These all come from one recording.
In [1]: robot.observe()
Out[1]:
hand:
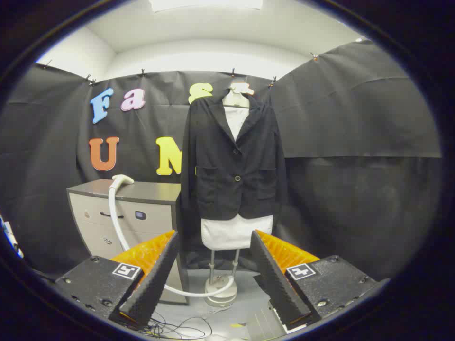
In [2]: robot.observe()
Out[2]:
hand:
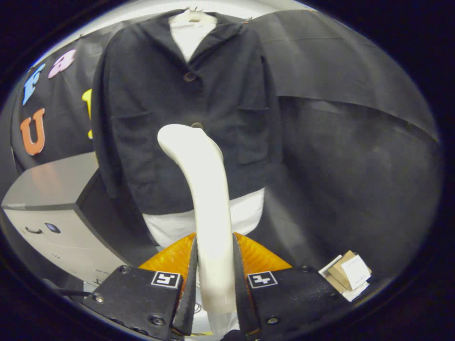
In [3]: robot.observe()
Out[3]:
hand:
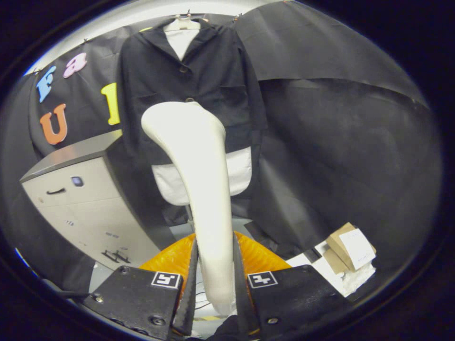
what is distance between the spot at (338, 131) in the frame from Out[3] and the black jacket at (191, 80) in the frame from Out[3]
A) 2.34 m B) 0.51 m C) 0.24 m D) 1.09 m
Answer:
B
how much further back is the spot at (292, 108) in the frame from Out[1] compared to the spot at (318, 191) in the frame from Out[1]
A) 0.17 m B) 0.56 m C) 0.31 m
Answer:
A
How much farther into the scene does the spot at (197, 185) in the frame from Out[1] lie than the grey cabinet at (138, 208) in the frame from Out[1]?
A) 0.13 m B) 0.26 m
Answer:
A
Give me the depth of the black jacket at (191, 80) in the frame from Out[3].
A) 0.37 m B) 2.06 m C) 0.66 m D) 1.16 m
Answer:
A
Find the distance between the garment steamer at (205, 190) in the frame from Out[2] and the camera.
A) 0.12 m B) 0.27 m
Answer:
A
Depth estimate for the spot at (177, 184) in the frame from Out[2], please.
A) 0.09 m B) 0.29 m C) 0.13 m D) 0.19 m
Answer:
B
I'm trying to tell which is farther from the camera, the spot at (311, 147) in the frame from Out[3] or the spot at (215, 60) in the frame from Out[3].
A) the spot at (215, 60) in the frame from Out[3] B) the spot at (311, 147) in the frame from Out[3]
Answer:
B
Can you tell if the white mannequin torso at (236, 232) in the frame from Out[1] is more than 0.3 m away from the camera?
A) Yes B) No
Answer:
A
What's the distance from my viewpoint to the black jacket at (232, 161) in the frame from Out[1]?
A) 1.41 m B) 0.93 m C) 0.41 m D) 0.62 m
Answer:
D
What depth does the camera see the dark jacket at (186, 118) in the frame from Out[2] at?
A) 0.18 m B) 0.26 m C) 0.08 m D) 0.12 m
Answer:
B
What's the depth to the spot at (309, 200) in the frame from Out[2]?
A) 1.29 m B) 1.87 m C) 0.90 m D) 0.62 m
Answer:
D
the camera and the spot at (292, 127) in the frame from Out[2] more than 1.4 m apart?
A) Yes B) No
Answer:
B
